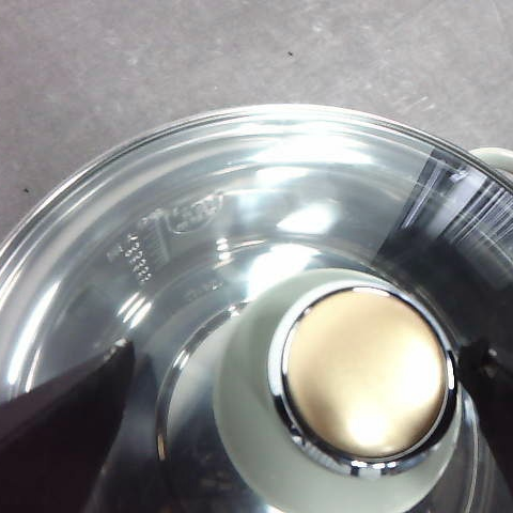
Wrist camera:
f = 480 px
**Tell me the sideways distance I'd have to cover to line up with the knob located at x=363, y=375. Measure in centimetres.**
right 1.5 centimetres

